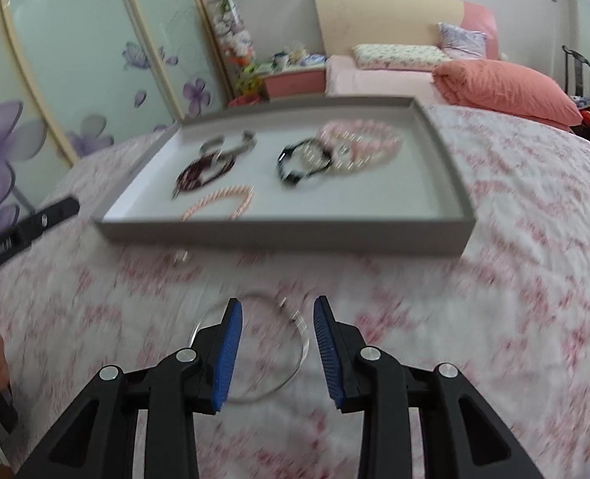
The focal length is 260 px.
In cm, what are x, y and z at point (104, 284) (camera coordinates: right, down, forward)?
(-17.5, 4.2, 19.4)

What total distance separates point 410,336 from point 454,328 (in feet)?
0.093

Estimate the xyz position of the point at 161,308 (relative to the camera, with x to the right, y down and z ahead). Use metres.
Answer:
(-0.096, 0.050, 0.169)

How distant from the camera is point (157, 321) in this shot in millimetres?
161

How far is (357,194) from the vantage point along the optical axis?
209 mm

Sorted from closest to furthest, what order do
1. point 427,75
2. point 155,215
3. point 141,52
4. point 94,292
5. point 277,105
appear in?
1. point 94,292
2. point 155,215
3. point 277,105
4. point 141,52
5. point 427,75

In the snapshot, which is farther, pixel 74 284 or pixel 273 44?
pixel 273 44

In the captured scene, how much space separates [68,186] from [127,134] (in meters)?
0.858

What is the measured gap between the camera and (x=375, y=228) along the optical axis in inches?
5.78

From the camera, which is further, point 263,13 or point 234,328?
point 263,13

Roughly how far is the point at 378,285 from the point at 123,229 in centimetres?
21.3

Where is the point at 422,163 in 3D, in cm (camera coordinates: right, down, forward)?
(12.1, -7.2, 22.2)

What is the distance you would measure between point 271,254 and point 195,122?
0.867 feet

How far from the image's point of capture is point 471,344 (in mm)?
116

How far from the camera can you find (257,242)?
0.177 m

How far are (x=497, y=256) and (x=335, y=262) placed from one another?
0.398 feet

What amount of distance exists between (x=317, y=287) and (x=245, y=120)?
10.07 inches

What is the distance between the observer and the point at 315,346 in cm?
13.7

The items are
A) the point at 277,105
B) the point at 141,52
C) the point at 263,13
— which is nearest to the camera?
the point at 277,105

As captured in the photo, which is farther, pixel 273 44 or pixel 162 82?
pixel 273 44

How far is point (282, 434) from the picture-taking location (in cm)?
10.6

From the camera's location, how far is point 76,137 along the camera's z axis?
0.749 meters

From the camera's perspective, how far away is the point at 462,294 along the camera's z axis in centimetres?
13.7
